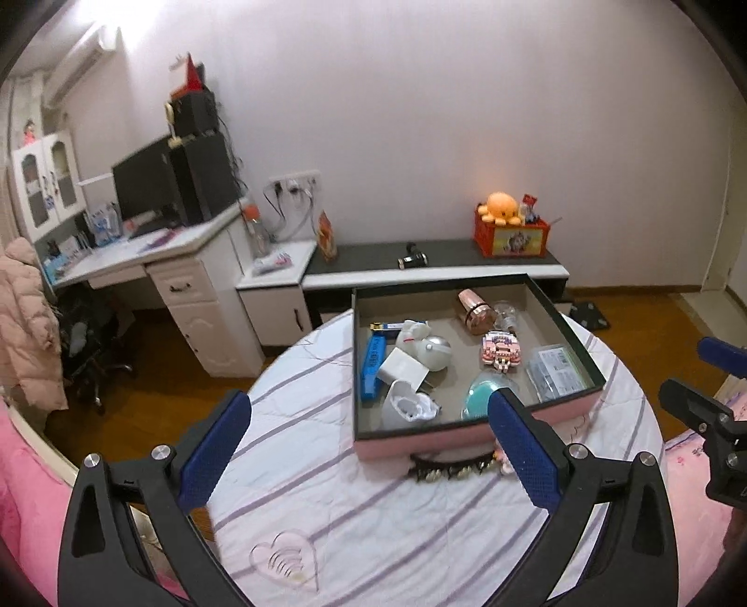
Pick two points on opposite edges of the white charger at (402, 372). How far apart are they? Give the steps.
Real size ≈ 4.9 cm
Edges: (384, 360), (420, 385)
Apparent size = √((420 − 384)² + (385 − 360)²) = 44 px
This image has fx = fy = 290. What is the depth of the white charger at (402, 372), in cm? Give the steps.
Depth = focal length × real size / apparent size = 290 × 4.9 / 44 = 32.3 cm
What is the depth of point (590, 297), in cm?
147.0
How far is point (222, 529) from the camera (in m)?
0.195
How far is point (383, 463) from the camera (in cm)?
25.9
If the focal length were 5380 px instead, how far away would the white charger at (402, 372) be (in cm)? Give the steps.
Depth = focal length × real size / apparent size = 5380 × 4.9 / 44 = 599.1 cm
